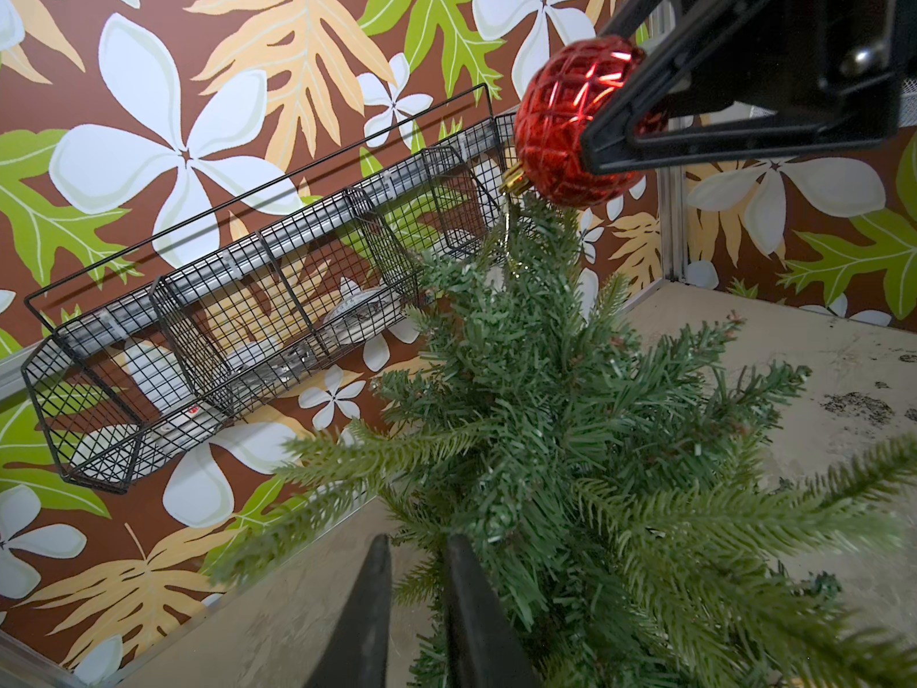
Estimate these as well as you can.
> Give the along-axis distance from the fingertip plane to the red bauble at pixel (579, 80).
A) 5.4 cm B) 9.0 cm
B
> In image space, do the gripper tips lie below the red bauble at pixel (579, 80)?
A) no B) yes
B
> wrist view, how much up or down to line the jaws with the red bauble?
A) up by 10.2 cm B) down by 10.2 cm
A
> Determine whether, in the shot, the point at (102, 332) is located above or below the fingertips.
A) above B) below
A
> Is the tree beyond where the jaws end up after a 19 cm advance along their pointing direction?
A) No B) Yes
A
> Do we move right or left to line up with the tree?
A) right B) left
A
